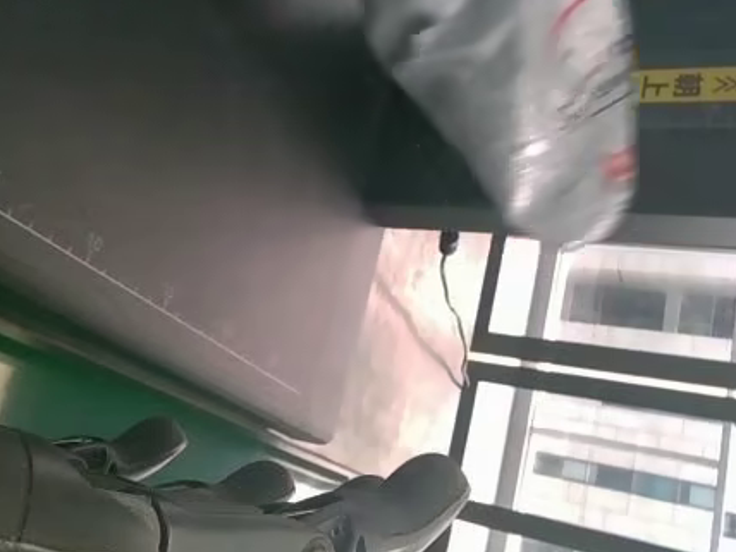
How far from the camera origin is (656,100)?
44.7cm

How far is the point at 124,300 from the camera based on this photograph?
292mm

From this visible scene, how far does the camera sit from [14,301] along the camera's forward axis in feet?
0.856

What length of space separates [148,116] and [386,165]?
0.724 ft

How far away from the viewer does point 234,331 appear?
0.365 meters

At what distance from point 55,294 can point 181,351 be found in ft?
0.260

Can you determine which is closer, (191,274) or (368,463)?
(191,274)

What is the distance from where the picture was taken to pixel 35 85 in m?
0.244

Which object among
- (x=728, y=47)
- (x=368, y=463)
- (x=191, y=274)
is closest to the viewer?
(x=191, y=274)

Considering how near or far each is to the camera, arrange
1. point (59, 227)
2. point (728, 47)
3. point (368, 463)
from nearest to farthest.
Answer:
1. point (59, 227)
2. point (728, 47)
3. point (368, 463)

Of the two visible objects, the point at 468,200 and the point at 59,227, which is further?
the point at 468,200

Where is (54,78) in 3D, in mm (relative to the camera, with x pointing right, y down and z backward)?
(-111, -70, -251)

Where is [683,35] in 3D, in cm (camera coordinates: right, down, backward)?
(17.9, -13.8, -45.6)

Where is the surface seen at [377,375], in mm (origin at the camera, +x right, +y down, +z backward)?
(6, 82, -612)

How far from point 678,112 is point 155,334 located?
12.38 inches

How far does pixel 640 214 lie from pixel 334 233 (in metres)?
0.171

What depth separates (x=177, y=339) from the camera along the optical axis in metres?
0.325

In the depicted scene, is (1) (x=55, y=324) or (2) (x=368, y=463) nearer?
(1) (x=55, y=324)

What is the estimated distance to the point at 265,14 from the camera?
0.368 meters

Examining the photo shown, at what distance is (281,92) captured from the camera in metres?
0.386

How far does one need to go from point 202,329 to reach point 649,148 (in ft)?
0.886

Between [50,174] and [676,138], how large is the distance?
337 mm

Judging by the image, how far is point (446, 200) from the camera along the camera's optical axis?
470 mm
